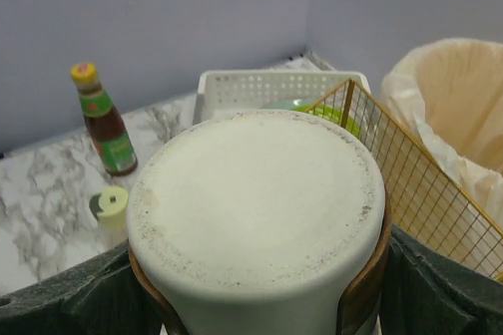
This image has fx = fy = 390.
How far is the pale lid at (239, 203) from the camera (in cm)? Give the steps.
Actual size ≈ 6.1 cm
Endpoints: (127, 212), (383, 193)
Apparent size = sqrt((383 - 127)^2 + (212 - 193)^2) = 257 px
Depth = focal length * actual size / apparent size = 390 * 6.1 / 257 = 9.3 cm
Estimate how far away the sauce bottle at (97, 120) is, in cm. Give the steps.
Actual size ≈ 5.0 cm
Endpoints: (85, 126), (118, 111)
Apparent size = sqrt((118 - 85)^2 + (126 - 111)^2) = 36 px
Depth = focal length * actual size / apparent size = 390 * 5.0 / 36 = 54.2 cm
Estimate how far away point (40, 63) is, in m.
0.642
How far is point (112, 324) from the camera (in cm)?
9.0
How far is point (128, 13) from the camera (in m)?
0.668
